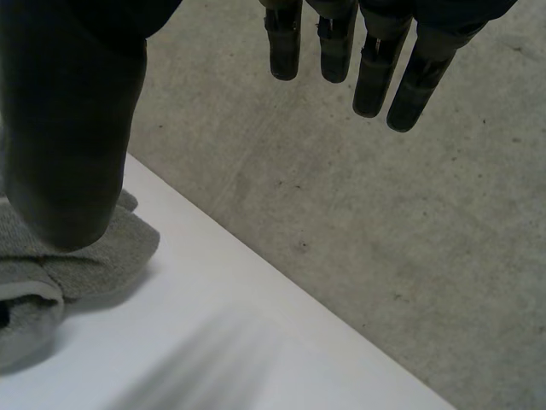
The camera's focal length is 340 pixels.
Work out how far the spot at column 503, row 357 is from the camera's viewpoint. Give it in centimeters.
Roughly 58.6 centimeters from the viewpoint.
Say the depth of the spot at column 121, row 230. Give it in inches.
The spot at column 121, row 230 sits about 13.7 inches away.
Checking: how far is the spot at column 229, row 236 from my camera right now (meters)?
Roughly 0.716 meters.
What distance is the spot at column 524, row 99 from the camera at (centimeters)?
Approximately 54.4 centimeters.
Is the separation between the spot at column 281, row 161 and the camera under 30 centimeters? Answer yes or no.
no
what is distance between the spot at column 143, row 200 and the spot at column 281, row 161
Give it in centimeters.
Best guess: 28.0 centimeters.
